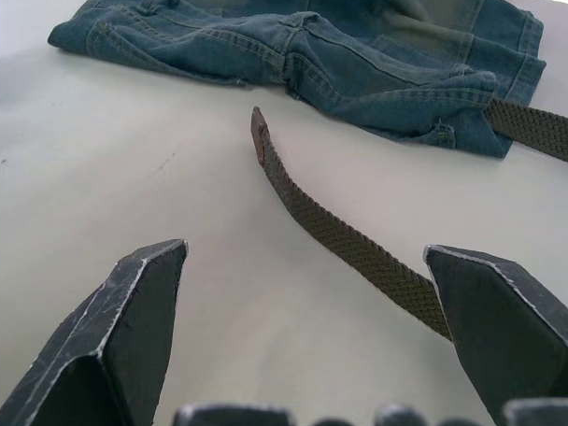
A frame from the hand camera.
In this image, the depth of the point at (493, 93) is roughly 0.28 metres.
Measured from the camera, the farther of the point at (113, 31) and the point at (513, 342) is the point at (113, 31).
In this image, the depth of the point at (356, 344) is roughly 0.17 metres.
